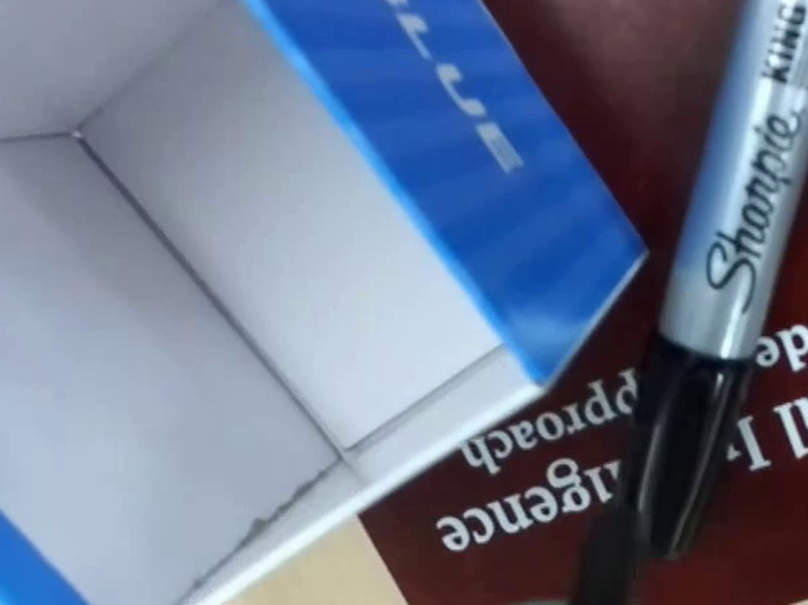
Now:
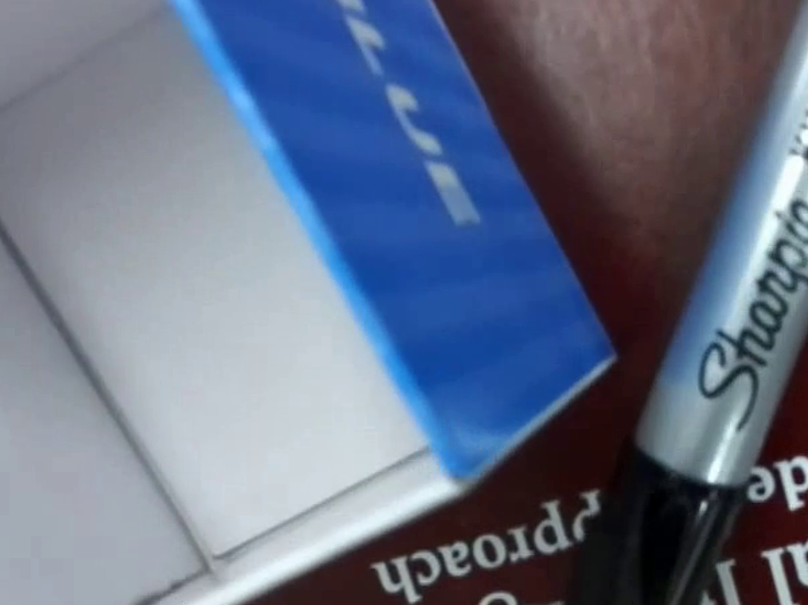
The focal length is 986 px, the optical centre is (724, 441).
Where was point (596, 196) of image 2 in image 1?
[605, 120]
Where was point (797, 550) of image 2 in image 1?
[803, 403]
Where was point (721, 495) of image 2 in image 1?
[733, 368]
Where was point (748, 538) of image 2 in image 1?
[761, 397]
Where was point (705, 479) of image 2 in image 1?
[719, 355]
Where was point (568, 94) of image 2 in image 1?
[571, 32]
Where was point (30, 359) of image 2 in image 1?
[170, 306]
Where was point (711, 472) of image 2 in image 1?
[724, 349]
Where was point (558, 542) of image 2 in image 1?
[605, 414]
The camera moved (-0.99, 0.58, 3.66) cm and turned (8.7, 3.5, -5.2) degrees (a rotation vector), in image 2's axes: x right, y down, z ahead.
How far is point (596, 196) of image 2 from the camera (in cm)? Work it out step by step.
Same point in image 1: (605, 120)
Lens distortion: small
Without the rotation = (605, 120) rotated by (-8.7, -3.5, 5.2) degrees = (571, 265)
Shift in y = 265 - 196 = 69 px
Pixels from centre = 265 - 441 = -176 px
Depth = (focal length · move down - pixels from centre · move ahead) / shift = (986 · 0.58 - (-176) · 3.66) / 69 = (571.88 - (-644.16)) / 69 = 1216.04 / 69 = 17.6 cm
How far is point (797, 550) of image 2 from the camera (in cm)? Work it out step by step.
Same point in image 1: (803, 403)
Lens distortion: small
Without the rotation = (803, 403) rotated by (-8.7, -3.5, 5.2) degrees = (739, 558)
Shift in x = 739 - 797 = -58 px
Pixels from centre = 739 - 724 = 15 px
Depth = (focal length · move right - pixels from centre · move ahead) / shift = (986 · (-0.99) - 15 · 3.66) / (-58) = (-976.14 - 54.9) / (-58) = -1031.04 / (-58) = 17.8 cm
